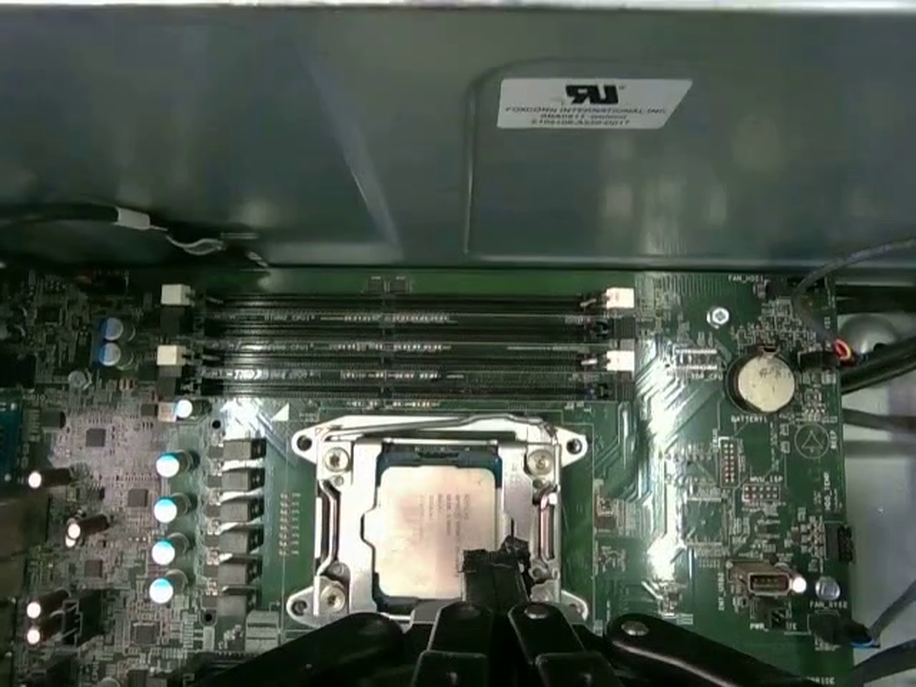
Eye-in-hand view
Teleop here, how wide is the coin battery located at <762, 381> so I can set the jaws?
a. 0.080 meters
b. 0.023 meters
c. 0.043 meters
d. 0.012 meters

b

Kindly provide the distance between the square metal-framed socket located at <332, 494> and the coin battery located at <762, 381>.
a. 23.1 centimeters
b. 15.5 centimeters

b

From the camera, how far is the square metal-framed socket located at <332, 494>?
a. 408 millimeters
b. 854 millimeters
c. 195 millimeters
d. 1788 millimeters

c

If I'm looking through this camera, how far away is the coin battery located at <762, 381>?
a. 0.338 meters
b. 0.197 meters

b

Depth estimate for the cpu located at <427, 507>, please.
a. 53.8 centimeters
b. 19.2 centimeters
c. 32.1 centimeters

b

